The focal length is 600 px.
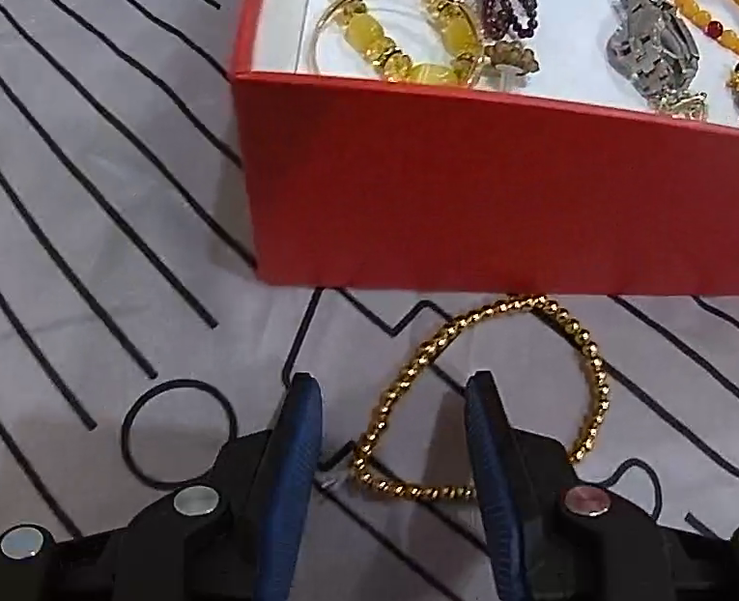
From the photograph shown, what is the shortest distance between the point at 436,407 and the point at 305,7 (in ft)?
0.460

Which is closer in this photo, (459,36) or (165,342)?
(165,342)

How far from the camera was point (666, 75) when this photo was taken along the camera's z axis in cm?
18.1

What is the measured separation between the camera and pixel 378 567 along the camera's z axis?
0.376 feet

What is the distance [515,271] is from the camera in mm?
135

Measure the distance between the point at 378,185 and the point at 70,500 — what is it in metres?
0.093

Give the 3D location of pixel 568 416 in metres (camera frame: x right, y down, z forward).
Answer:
(0.046, 0.028, 0.132)

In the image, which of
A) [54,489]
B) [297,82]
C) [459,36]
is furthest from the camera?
[459,36]

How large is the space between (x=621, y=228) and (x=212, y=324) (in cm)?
9.4

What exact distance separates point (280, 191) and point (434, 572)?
0.083 m

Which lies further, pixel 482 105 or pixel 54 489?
pixel 54 489

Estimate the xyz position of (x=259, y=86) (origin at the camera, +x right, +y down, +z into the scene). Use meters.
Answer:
(-0.017, -0.032, 0.084)

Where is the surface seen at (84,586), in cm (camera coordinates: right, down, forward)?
(-3.9, 4.1, 6.9)

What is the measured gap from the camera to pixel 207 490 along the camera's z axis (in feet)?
0.270

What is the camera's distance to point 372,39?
0.576 ft

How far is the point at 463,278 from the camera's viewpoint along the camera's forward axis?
0.137 m

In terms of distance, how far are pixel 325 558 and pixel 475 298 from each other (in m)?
0.071

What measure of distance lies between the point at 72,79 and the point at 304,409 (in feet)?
0.441

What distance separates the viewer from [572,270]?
0.437ft

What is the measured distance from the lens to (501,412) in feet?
0.352

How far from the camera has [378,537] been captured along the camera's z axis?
4.62 inches

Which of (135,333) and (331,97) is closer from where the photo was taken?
(331,97)

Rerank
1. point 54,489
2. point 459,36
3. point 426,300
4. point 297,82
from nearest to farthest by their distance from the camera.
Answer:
point 297,82 < point 54,489 < point 426,300 < point 459,36
